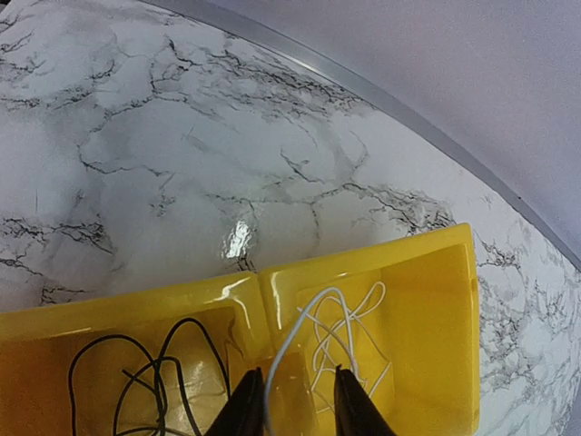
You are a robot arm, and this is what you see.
Input: sideways move needed to align with the yellow plastic bin seen at (424, 324), in inches? Positive means right.
Output: +3.2
Input: Give me the depth of the yellow plastic bin seen at (424, 324). (in inches)
Output: 7.0
